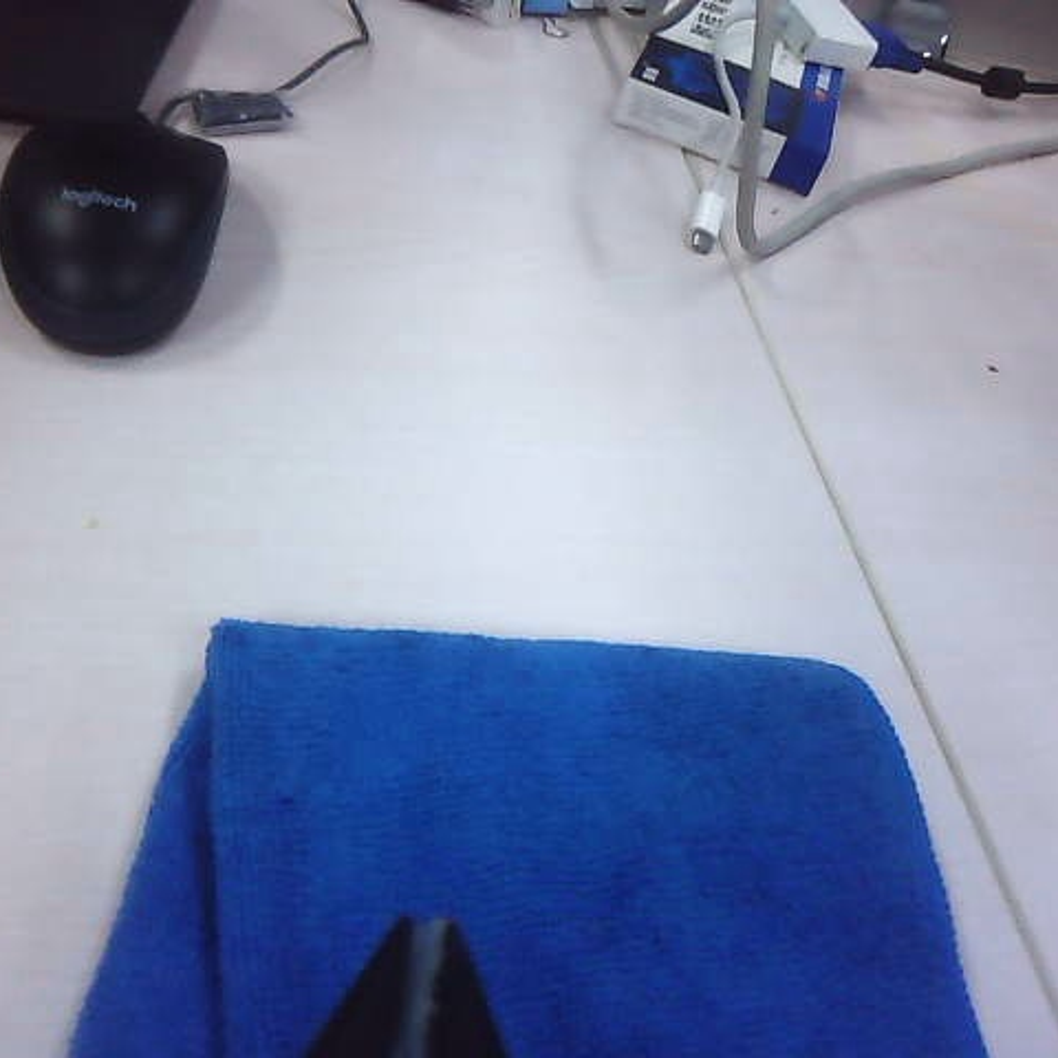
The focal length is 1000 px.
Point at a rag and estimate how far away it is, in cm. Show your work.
Location: (547, 836)
Edge pixels: (142, 839), (931, 839)
Size in the image = 931 - 142 = 789 px
Actual size: about 16.8 cm
Depth = focal length * actual size / size in the image = 1000 * 16.8 / 789 = 21.3 cm
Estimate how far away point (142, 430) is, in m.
0.280
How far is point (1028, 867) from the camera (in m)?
0.253
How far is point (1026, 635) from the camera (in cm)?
30.6
